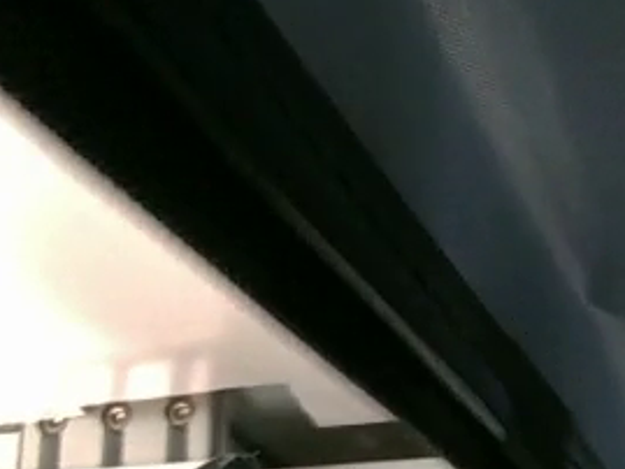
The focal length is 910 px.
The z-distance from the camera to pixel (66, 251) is 12.5 in.
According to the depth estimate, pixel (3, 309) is 14.1 in from the camera.
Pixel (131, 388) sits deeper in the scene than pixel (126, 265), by 3.8 in.
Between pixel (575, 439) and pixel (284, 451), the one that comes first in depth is pixel (575, 439).
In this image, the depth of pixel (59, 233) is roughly 12.1 in.
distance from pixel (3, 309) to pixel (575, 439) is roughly 9.6 in
